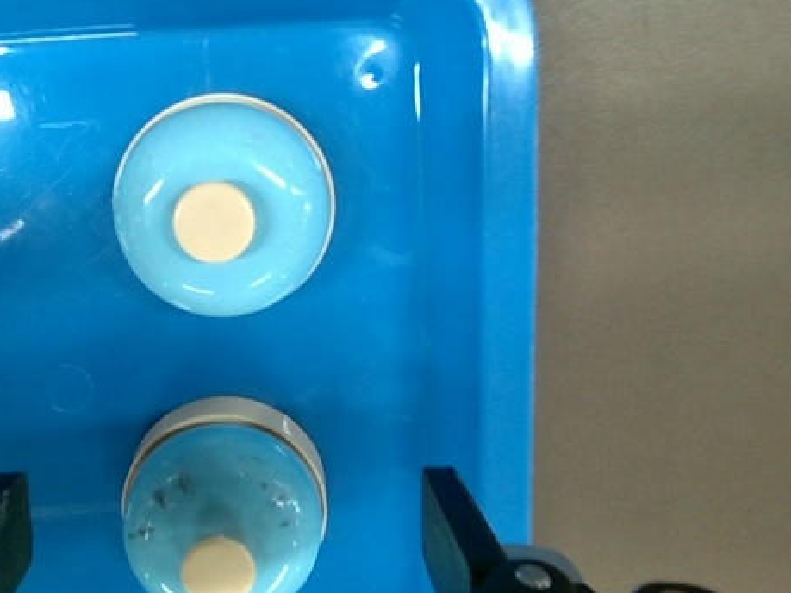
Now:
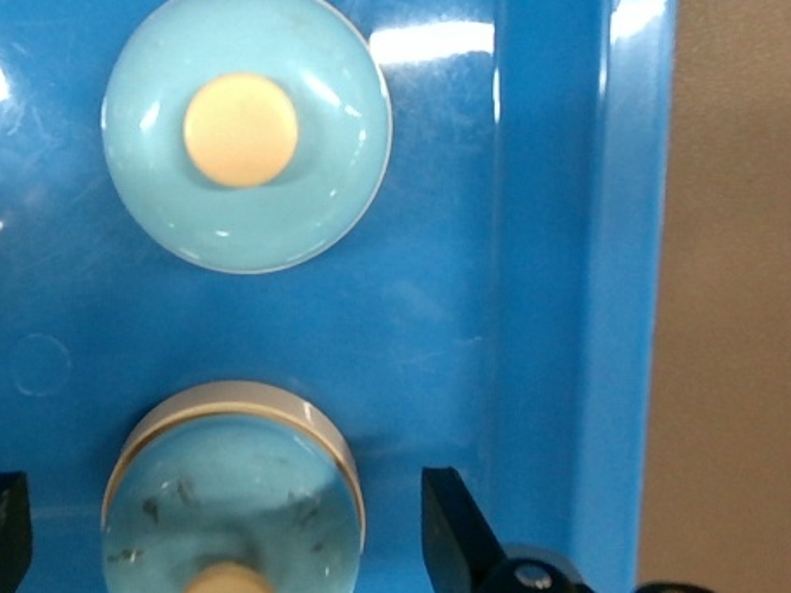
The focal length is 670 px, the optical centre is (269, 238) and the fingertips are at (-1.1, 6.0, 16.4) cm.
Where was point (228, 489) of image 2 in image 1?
[216, 481]
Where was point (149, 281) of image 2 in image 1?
[153, 320]
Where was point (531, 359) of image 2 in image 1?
[445, 375]
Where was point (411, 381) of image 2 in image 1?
[358, 392]
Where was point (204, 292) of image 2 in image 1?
[196, 327]
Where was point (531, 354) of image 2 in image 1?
[445, 371]
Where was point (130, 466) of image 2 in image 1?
[142, 464]
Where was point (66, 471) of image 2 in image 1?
[93, 469]
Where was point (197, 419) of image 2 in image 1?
[192, 428]
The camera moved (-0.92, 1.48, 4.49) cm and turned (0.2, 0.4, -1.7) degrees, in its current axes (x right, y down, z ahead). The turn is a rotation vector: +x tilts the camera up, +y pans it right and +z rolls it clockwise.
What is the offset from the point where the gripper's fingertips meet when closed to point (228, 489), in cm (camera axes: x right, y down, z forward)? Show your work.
Match in image 1: (216, 481)
Lens distortion: small
With the camera's turn undone = (216, 481) rotated by (-0.2, -0.4, 1.7) degrees = (204, 482)
Shift in x = 204 − 228 = -24 px
Pixels from centre = 204 − 269 = -65 px
Depth = (focal length × move right − pixels from centre × move ahead) / shift = (670 × (-0.92) − (-65) × 4.49) / (-24) = (-616.4 − (-291.85)) / (-24) = -324.55 / (-24) = 13.5 cm
Right of the camera = (x − centre x) × depth / focal length = (228 − 269) × 13.5 / 670 = -0.8 cm
Down from the camera = (y − centre y) × depth / focal length = (489 − 238) × 13.5 / 670 = 5.1 cm
Offset = (right, down, depth) − fingertips = (-0.8, 5.1, 13.5) − (-1.1, 6.0, 16.4) = (0.3, -0.9, -2.9) cm
Would closing now pinch that exact spot? maybe
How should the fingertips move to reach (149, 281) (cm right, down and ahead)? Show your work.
Match in image 1: (153, 320)
Lens distortion: small
With the camera's turn undone = (153, 320) rotated by (-0.2, -0.4, 1.7) degrees = (146, 319)
Shift in y = 319 − 281 = 38 px
Pixels from centre = 319 − 238 = 81 px
Depth = (focal length × move down − pixels from centre × move ahead) / shift = (670 × 1.48 − 81 × 4.49) / 38 = (991.6 − 363.69) / 38 = 627.91 / 38 = 16.5 cm
Right of the camera = (x − centre x) × depth / focal length = (149 − 269) × 16.5 / 670 = -3.0 cm
Down from the camera = (y − centre y) × depth / focal length = (281 − 238) × 16.5 / 670 = 1.1 cm
Offset = (right, down, depth) − fingertips = (-3.0, 1.1, 16.5) − (-1.1, 6.0, 16.4) = (-1.9, -4.9, 0.1) cm
Would closing now pinch that exact spot? no
